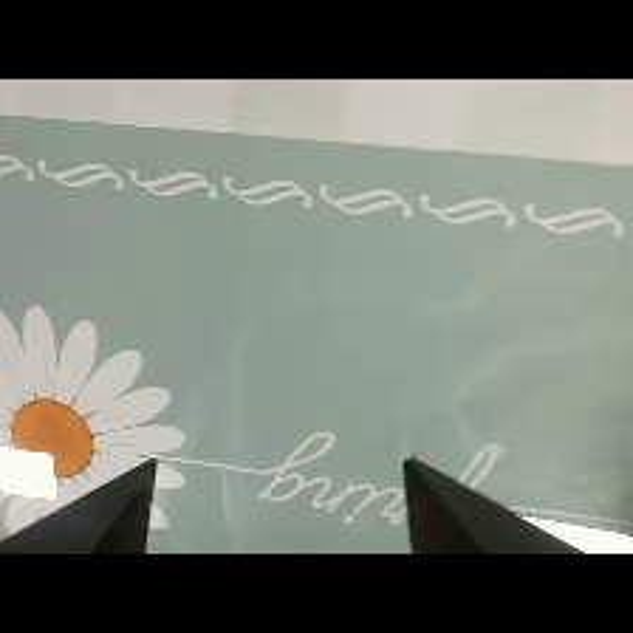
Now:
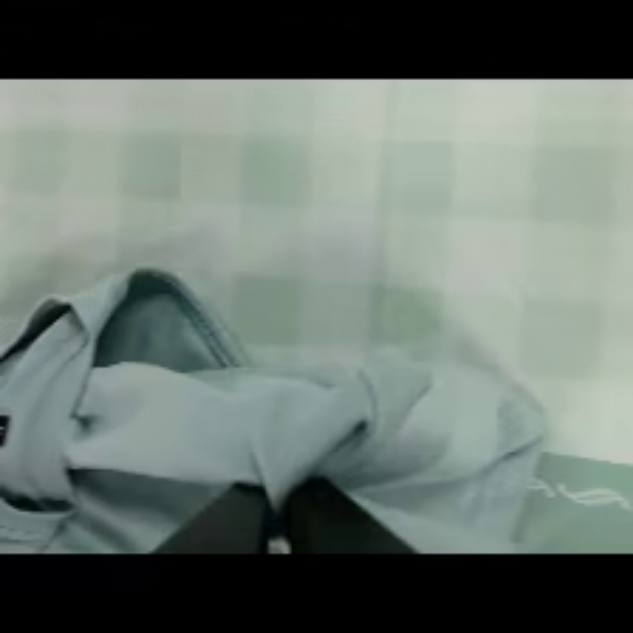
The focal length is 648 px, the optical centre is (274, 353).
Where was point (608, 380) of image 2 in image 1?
out of view
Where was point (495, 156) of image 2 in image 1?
out of view
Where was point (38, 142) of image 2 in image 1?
out of view
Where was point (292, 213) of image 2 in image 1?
out of view
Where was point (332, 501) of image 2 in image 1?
on the gripper
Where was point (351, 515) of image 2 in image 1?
on the gripper
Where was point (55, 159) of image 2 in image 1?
out of view
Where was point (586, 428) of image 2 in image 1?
out of view
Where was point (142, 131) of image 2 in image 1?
out of view
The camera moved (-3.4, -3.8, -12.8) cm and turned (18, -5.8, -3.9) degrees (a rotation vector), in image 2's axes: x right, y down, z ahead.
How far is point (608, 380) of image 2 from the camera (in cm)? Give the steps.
In image 1: out of view, so can't triangulate
Estimated depth ≈ 33.5 cm
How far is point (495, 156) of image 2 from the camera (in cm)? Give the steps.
In image 1: out of view, so can't triangulate
Estimated depth ≈ 35.3 cm
